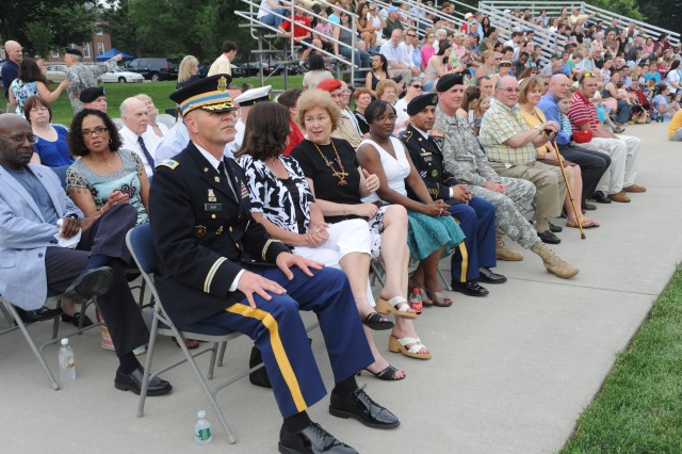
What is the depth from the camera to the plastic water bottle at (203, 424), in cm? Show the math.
Edge pixels: (201, 410), (203, 443)
Physical span parallel to the image plane ≈ 16.4 cm
Apparent span = √((203 − 201)² + (443 − 410)²) = 33 px
Focal length ≈ 710 px
Depth = focal length × physical span ÷ apparent span = 710 × 16.4 ÷ 33 = 352.8 cm
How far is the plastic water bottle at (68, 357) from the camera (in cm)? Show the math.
Edge pixels: (65, 337), (68, 382)
Physical span parallel to the image plane ≈ 26.3 cm
Apparent span = √((68 − 65)² + (382 − 337)²) = 45 px
Depth = focal length × physical span ÷ apparent span = 710 × 26.3 ÷ 45 = 415.0 cm
